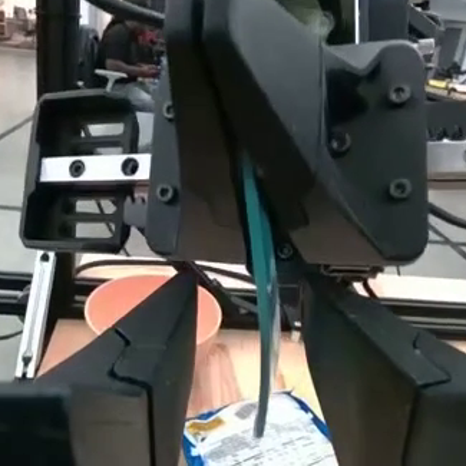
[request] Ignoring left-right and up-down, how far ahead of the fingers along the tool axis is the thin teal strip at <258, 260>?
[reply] 0.6cm
